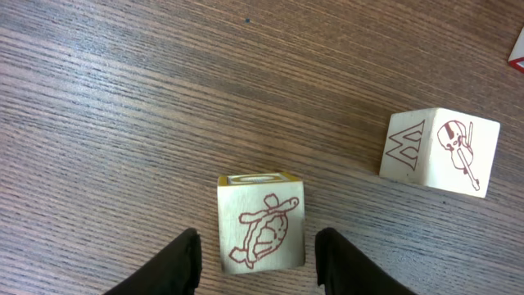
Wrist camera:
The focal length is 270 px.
### If a flashlight at the violin cube at (440,153) were aimed straight at the turtle cube at (261,222), which way across the photo would its beam point, left or right?
left

### Would a block dropped immediately to the image-right of the turtle cube at (261,222) crowd the space between the turtle cube at (261,222) and the violin cube at (440,153)?
yes

